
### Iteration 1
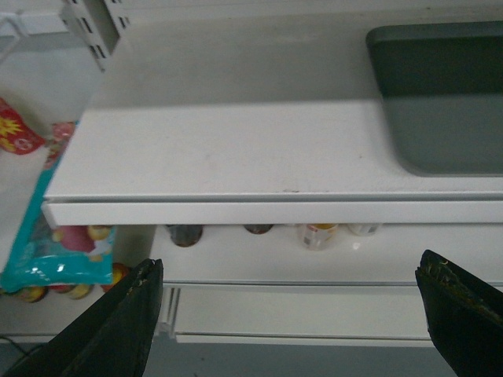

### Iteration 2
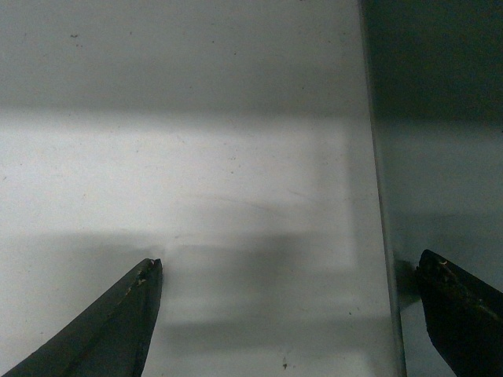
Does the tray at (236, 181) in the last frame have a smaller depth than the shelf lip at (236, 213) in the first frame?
yes

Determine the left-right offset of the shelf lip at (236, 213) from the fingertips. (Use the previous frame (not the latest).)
left by 2.9 cm

